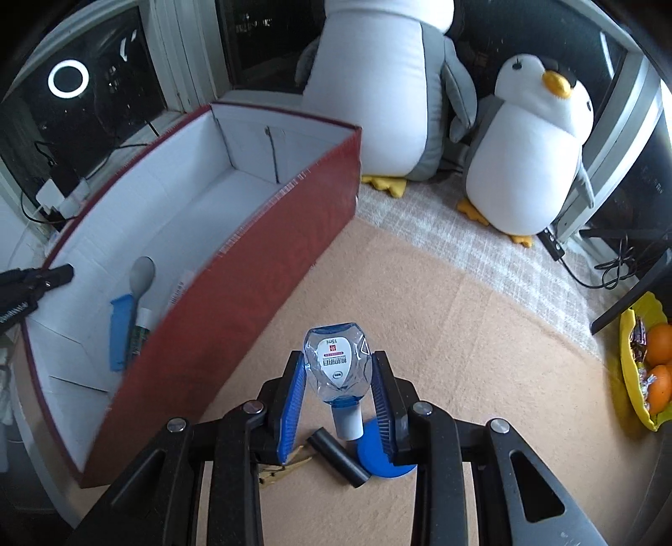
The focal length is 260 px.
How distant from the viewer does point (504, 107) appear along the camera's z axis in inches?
6.22

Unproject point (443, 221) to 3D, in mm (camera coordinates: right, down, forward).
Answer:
(117, -78, 263)

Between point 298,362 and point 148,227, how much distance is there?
0.256 metres

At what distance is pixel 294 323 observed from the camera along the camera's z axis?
209 millimetres

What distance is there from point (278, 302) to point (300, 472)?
0.136 m

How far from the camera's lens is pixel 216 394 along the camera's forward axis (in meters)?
0.179

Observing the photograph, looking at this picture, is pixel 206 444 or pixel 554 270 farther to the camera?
pixel 554 270

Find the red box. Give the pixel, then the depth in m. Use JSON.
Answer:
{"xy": [235, 269], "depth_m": 0.131}

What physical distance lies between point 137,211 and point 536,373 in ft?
1.434

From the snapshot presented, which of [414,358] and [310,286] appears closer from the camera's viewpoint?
[414,358]

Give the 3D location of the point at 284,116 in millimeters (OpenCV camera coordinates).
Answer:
(-47, -155, 187)

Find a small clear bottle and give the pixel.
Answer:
(336, 361)

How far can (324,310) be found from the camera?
8.46 inches

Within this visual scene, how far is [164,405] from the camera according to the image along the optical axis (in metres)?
0.119

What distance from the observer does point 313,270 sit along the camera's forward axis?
23.1cm

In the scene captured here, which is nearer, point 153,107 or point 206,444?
point 206,444

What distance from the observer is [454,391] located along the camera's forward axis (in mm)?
185

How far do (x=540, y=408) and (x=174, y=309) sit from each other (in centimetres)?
29.5

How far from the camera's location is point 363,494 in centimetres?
15.0

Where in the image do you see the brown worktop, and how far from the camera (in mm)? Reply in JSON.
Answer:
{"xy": [441, 319], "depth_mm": 212}
